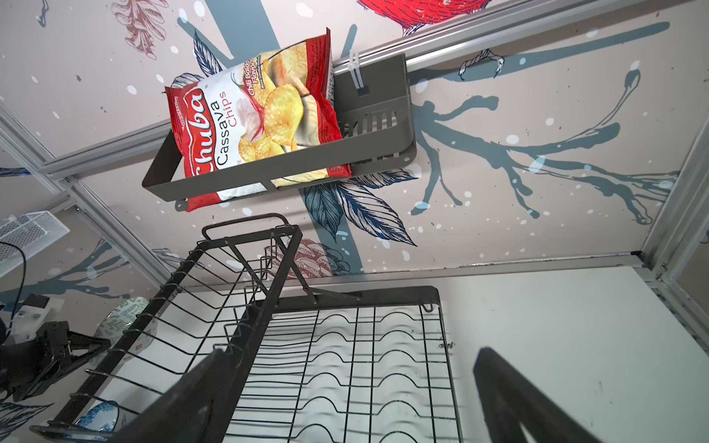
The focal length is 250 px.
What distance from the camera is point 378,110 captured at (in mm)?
359

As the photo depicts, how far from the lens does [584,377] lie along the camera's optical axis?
353 mm

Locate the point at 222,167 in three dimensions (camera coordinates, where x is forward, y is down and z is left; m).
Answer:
(0.344, -0.066, 0.181)

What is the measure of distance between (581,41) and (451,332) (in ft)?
1.454

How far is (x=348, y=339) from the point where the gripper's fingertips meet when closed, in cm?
41.5

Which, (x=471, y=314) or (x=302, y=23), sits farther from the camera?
(x=471, y=314)

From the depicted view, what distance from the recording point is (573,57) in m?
0.332

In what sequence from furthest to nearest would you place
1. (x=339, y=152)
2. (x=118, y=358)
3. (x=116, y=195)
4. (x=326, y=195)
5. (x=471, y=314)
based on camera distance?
(x=116, y=195) → (x=326, y=195) → (x=471, y=314) → (x=118, y=358) → (x=339, y=152)

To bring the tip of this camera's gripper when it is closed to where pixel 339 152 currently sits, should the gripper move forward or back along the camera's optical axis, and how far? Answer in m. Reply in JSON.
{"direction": "forward", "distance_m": 0.191}

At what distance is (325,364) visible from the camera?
0.452 m

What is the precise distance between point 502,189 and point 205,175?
49.1 cm

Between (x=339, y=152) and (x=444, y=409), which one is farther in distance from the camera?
(x=444, y=409)

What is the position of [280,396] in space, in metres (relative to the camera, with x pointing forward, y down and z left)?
(0.435, 0.293, 0.128)

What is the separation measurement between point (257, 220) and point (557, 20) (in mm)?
611

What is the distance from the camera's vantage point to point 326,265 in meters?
0.658

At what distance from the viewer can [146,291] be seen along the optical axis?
2.461 feet

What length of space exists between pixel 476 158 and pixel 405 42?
0.726 feet

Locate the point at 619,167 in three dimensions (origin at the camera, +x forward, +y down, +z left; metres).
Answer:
(0.399, -0.077, -0.429)

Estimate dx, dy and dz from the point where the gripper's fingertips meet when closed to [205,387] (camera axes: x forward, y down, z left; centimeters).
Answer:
(-1.4, 0.1, 4.7)

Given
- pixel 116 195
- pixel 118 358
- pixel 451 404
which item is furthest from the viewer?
pixel 116 195

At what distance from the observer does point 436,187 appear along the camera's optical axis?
19.02 inches

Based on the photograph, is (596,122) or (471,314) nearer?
(596,122)

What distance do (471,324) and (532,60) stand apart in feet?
1.316

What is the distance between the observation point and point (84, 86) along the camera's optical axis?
0.469 m

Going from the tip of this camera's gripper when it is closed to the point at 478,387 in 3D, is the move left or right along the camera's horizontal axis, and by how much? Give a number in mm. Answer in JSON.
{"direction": "right", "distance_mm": 48}

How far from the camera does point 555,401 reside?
0.342 meters

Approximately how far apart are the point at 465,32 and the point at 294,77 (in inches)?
8.19
